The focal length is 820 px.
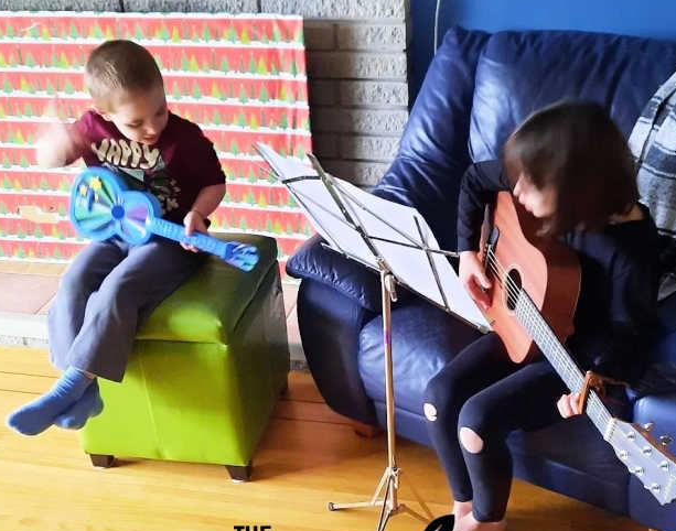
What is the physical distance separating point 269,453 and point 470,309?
761 mm

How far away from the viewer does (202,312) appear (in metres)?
1.67

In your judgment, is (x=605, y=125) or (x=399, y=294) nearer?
(x=605, y=125)

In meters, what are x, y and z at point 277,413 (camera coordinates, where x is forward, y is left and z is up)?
(2.07, 0.15, -0.38)

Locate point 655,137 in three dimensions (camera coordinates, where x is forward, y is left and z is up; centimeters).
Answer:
(172, -68, 27)

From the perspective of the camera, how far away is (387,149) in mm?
2231

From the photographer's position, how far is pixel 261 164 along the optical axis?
229cm

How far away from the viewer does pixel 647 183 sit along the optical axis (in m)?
1.72

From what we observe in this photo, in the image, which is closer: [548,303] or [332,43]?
[548,303]

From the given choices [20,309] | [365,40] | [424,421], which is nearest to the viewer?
[424,421]

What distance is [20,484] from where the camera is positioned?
1.89m

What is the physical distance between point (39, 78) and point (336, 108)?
2.83ft

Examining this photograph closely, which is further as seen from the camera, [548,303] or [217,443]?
[217,443]

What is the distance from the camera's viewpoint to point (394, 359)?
1675 mm

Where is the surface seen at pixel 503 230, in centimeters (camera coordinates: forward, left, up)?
(155, -32, 7)

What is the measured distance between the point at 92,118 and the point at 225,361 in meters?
0.61

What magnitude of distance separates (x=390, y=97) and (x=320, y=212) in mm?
851

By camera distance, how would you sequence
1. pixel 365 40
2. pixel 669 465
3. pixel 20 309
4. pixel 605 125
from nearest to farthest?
1. pixel 669 465
2. pixel 605 125
3. pixel 365 40
4. pixel 20 309

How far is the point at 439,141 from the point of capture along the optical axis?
77.6 inches

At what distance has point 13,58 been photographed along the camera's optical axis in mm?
2337

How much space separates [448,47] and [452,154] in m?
0.26

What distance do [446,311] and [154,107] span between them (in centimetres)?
73

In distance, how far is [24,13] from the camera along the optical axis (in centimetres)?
227
